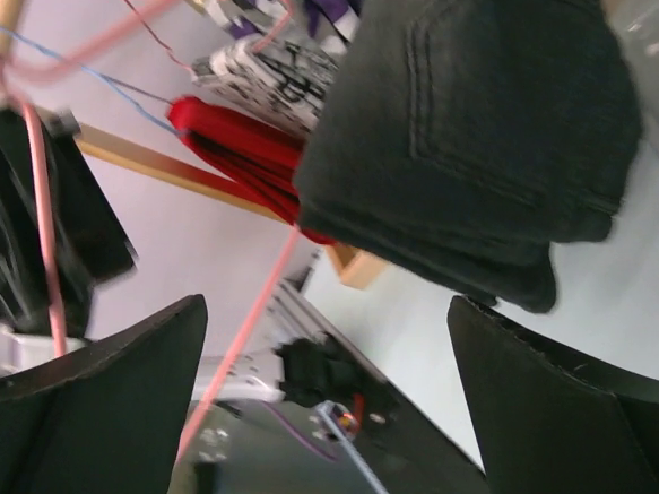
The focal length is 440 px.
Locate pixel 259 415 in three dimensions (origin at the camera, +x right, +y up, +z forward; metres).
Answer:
(-0.143, -0.345, 0.899)

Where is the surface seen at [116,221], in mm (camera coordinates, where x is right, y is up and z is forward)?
(-121, 15, 251)

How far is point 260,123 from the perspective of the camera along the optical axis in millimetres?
538

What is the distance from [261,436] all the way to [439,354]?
456mm

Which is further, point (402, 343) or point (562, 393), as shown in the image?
point (402, 343)

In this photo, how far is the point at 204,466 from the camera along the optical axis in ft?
3.344

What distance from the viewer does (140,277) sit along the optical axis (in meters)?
0.834

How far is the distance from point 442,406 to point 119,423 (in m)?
0.553

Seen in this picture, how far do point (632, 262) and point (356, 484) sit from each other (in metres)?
0.476

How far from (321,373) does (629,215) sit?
42.7 cm

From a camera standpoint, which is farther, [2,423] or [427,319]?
[427,319]

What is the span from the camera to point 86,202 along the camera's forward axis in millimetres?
240

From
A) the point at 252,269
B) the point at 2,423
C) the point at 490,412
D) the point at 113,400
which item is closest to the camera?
the point at 2,423

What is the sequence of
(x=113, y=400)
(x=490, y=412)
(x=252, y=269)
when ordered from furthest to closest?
1. (x=252, y=269)
2. (x=490, y=412)
3. (x=113, y=400)

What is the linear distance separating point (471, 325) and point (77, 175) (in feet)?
0.748

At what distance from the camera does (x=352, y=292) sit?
0.776 meters

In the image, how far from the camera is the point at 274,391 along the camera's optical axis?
60.4cm

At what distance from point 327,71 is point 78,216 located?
1.170 feet

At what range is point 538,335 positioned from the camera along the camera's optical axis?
4.09 inches

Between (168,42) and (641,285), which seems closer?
(641,285)

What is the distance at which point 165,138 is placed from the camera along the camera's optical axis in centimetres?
73.1

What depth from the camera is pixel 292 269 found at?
0.949 metres

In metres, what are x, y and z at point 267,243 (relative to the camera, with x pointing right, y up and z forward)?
(-0.126, 0.007, 0.899)
